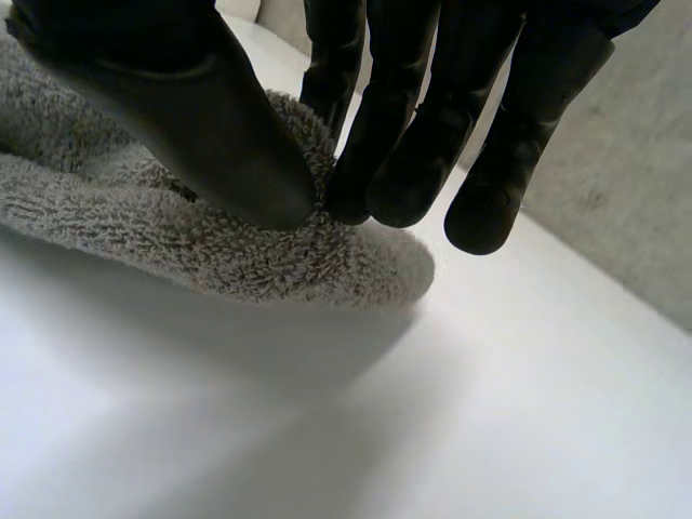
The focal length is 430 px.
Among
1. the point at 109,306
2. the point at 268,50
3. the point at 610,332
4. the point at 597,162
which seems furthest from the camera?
the point at 268,50

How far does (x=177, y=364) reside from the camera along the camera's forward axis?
0.185 m

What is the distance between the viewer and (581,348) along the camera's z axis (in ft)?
1.277

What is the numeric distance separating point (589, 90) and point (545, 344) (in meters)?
0.401

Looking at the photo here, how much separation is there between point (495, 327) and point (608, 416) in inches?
4.09

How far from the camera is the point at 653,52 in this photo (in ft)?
1.730

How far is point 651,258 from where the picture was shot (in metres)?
0.562

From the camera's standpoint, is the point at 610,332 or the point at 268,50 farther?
the point at 268,50

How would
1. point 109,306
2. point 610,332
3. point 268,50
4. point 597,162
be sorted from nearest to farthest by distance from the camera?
1. point 109,306
2. point 610,332
3. point 597,162
4. point 268,50

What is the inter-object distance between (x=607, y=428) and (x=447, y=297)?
0.149m

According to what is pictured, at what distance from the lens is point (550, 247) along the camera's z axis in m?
0.587

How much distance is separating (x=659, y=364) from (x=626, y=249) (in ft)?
0.649

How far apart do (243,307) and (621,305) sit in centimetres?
50.1

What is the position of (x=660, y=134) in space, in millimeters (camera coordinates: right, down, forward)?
(404, -154, 536)

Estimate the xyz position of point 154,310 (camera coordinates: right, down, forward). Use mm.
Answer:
(-89, 26, 201)

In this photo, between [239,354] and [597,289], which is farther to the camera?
[597,289]

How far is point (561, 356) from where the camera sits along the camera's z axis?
0.363 m

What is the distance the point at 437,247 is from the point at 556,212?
1.016 feet

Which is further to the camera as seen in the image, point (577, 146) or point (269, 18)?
point (269, 18)

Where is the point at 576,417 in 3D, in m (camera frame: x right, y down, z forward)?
(0.169, 0.117, 0.304)

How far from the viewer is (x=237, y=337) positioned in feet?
0.684

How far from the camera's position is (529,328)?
0.377m

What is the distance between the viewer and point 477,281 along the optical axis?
40.1 cm
